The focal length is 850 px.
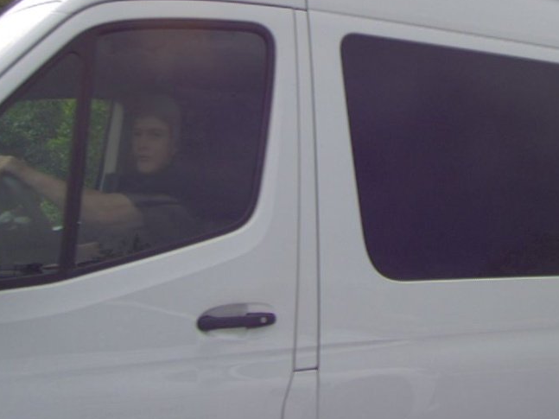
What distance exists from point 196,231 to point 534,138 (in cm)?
135

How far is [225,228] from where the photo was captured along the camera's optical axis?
103 inches

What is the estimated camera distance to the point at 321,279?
261 centimetres

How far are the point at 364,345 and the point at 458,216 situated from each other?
2.24ft

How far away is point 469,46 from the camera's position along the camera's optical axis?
2.99 m

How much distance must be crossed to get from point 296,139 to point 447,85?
0.62m

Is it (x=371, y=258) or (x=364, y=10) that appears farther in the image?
(x=364, y=10)

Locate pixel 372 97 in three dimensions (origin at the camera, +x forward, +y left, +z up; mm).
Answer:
(2781, -312, 352)

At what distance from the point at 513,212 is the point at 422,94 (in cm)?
58

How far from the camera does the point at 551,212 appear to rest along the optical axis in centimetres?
309

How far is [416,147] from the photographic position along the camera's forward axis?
2904mm

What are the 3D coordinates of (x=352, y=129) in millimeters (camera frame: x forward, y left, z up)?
(2751, -244, 250)

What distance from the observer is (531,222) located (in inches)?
121

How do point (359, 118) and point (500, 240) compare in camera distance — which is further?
point (500, 240)

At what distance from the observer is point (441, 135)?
10.2 ft

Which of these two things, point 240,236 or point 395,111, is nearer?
point 240,236

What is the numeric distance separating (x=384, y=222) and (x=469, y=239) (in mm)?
632

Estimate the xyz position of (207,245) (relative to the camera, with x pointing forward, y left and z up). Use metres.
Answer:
(2.51, 0.20, -0.10)

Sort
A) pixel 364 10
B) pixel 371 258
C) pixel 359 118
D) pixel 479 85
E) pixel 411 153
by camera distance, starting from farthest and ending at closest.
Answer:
pixel 364 10 → pixel 411 153 → pixel 479 85 → pixel 359 118 → pixel 371 258

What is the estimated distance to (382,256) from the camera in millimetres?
2530

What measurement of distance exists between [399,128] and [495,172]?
39cm

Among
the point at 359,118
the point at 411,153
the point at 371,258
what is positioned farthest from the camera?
the point at 411,153

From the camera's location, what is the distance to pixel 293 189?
265 cm
